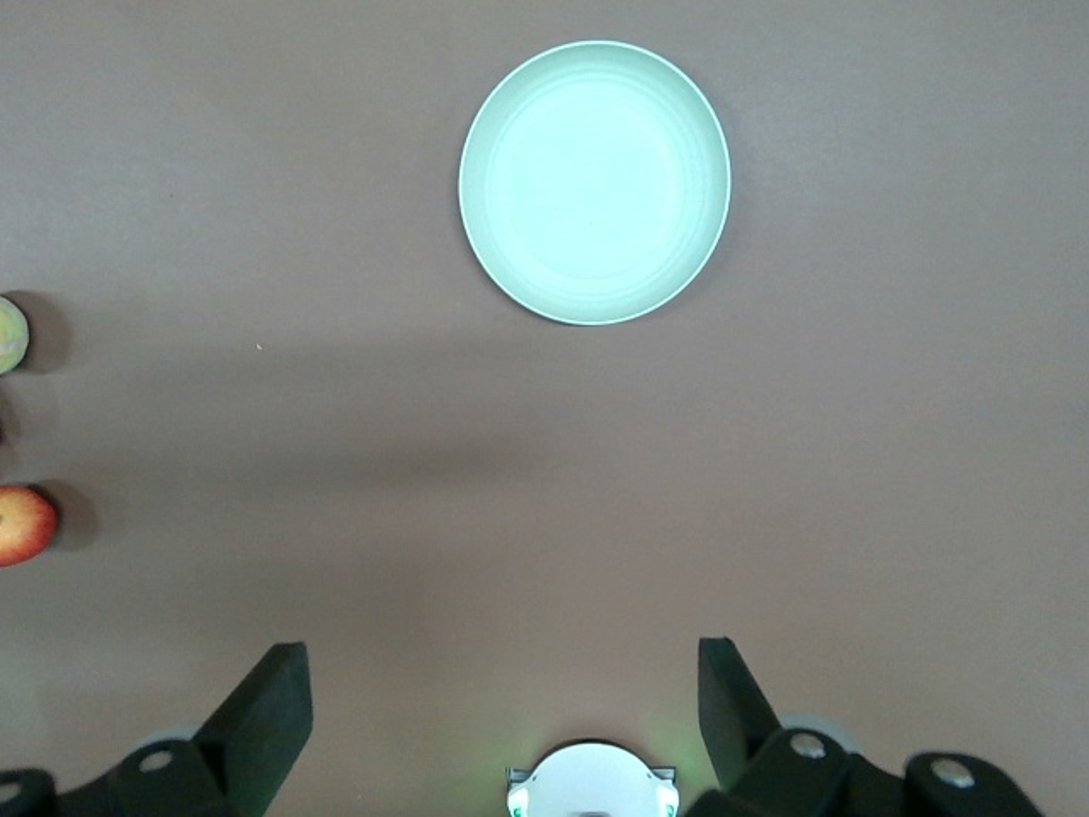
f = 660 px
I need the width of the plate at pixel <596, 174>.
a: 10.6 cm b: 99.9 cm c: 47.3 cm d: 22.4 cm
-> d
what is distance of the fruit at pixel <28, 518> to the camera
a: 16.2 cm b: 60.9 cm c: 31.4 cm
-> b
